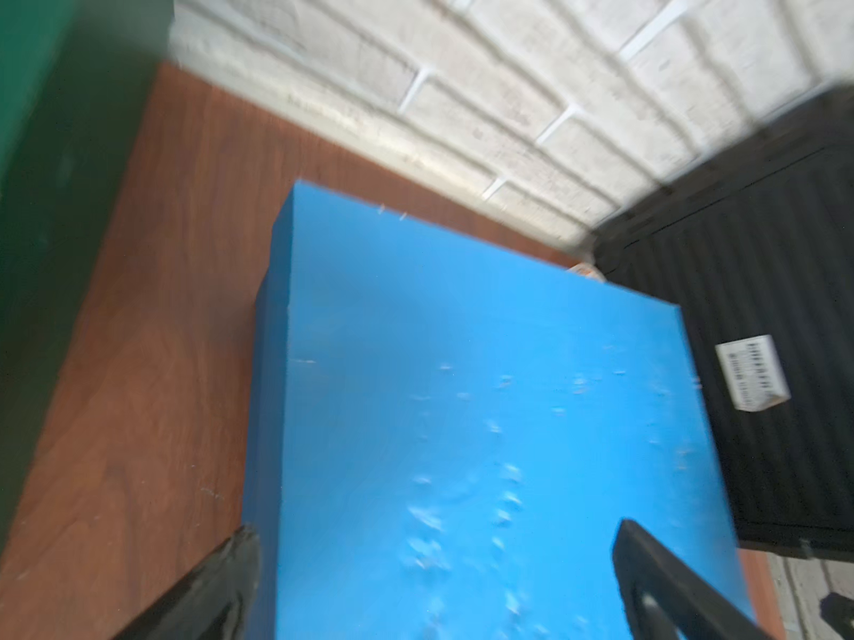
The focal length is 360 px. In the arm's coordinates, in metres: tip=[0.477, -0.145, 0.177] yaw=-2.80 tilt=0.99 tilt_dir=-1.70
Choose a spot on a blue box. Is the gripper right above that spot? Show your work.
Blue box: pixel (478, 414)
Spot straight below the gripper: (362, 514)
Offset right in the image ≈ 0.058 m
Offset up in the image ≈ 0.040 m
Image right, in the arm's axes = (cos(yaw), sin(yaw)) = (cos(-2.80), sin(-2.80)) = (-0.942, -0.335)
Image up, in the arm's axes = (-sin(yaw), cos(yaw)) = (0.335, -0.942)
Move = offset right × image right + offset up × image up = 0.058 × (-0.942, -0.335) + 0.040 × (0.335, -0.942) = (-0.041, -0.057) m
Goal = tip + move = (0.477, -0.145) + (-0.041, -0.057) = (0.436, -0.202) m
Distance to move = √((-0.041)² + (-0.057)²) = 0.070 m
Lined up (within 0.02 m)? 0.070 ≥ 0.02, so no
